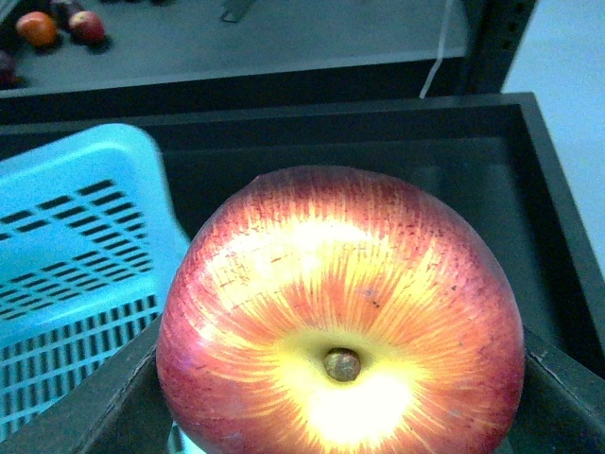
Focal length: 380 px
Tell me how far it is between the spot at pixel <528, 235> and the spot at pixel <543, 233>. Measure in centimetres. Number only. 2.8
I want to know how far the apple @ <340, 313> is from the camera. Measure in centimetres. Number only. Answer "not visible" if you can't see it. 6.1
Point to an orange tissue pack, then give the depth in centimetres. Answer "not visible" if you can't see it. not visible
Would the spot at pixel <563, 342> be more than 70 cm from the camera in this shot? no
